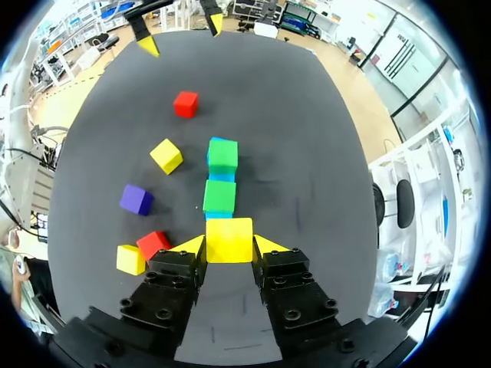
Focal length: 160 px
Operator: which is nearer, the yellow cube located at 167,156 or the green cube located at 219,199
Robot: the green cube
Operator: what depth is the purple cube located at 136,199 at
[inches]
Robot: 6.5 inches
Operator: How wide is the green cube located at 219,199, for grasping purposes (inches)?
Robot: 1.1 inches
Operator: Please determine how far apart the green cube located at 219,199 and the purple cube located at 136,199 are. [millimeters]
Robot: 102 millimeters
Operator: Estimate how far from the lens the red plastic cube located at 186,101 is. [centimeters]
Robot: 22.1 centimeters
